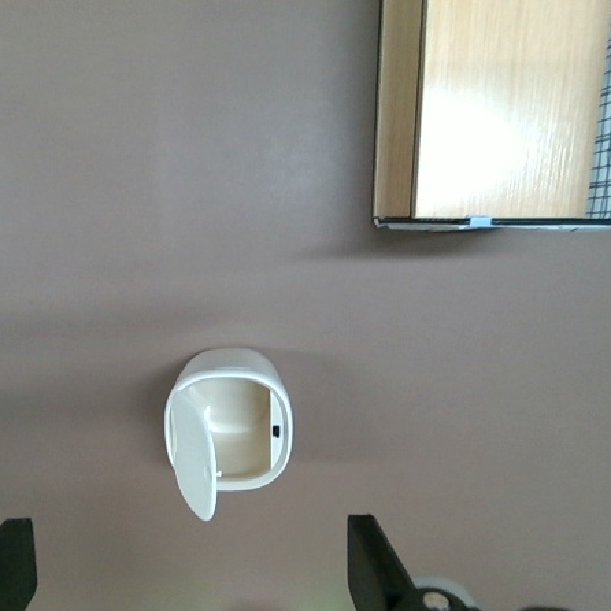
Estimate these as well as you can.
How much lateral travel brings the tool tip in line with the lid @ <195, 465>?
left 2.7 cm
